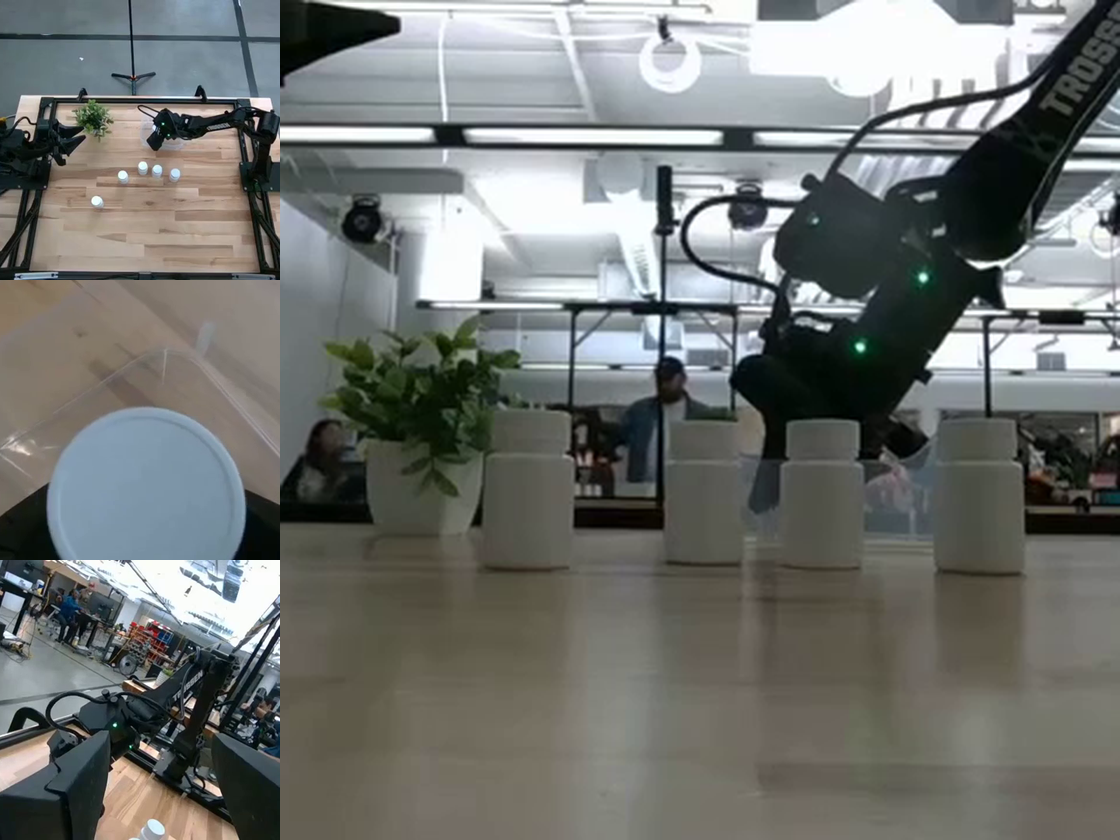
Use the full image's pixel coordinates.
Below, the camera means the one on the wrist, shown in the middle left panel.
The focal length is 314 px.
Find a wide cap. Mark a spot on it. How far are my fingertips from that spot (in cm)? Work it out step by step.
Where the fingertips would meet: at (143, 486), depth ≈ 10.9 cm
Wide cap: at (87, 547), depth ≈ 6.6 cm
Ahead = object depth - fingertip depth = 6.6 - 10.9 = -4.3 cm
Right of the fingertips ≈ -1.6 cm
Down from the fingertips ≈ 0.6 cm
Straight-line distance = sqrt(ahead^2 + right^2 + down^2) = sqrt((-4.3)^2 + (-1.6)^2 + 0.6^2) = 4.6 cm
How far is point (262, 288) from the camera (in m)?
0.154
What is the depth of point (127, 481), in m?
0.069
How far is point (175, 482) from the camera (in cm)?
6.8
